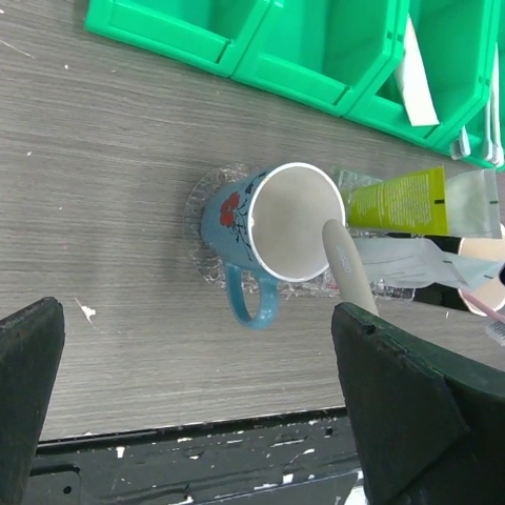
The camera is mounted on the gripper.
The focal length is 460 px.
The distance from the gripper fingertips to the green bin at pixel (x=193, y=31) is what? Answer in cm. Round it.
=> 26 centimetres
Would the gripper have to move left or right to meet the blue mug?
=> Right
Estimate how much forward motion is left before the fingertips draw level with the blue mug. Answer in cm. Round it.
=> 20 centimetres
